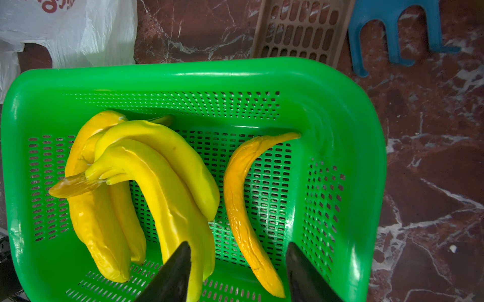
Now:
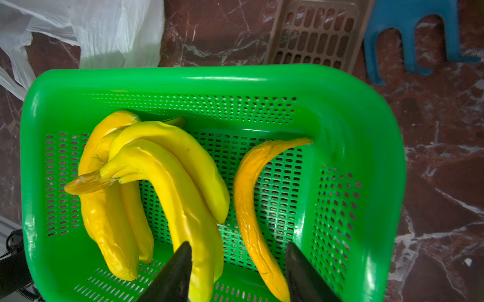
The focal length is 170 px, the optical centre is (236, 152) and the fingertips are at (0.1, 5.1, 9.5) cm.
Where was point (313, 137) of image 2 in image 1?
[300, 131]
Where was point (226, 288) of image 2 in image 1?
[220, 285]
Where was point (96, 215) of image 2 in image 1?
[85, 217]
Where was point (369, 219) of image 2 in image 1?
[352, 210]
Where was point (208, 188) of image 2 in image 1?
[196, 186]
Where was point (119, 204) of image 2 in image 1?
[108, 206]
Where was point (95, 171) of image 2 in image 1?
[80, 173]
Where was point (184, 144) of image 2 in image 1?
[170, 143]
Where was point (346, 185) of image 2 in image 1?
[332, 178]
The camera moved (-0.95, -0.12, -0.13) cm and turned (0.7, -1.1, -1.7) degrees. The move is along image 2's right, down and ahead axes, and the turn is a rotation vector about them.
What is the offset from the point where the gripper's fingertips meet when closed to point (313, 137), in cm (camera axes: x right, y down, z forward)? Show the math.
Match in image 1: (300, 131)
Lens distortion: small
Without the rotation = (300, 131) rotated by (-0.7, 1.1, 1.7) degrees = (304, 135)
Parallax in x = 304 − 313 = -9 px, too small to triangulate
Depth by eye ≈ 18.7 cm
Right of the camera ≈ 8.5 cm
Down from the camera ≈ -1.5 cm
From the fingertips = (right, down, depth) − fingertips = (8.5, -1.5, 18.7) − (0.1, 5.1, 9.5) = (8.4, -6.6, 9.2) cm
Would closing now pinch that exact spot? no
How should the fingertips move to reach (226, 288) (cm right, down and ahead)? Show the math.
Match in image 1: (220, 285)
Lens distortion: small
Without the rotation = (220, 285) rotated by (-0.7, 1.1, 1.7) degrees = (219, 288)
Parallax in x = 219 − 226 = -7 px, too small to triangulate
Depth by eye ≈ 21.6 cm
Right of the camera ≈ -1.2 cm
Down from the camera ≈ 16.2 cm
From the fingertips = (right, down, depth) − fingertips = (-1.2, 16.2, 21.6) − (0.1, 5.1, 9.5) = (-1.3, 11.1, 12.1) cm
Would closing now pinch that exact spot? no
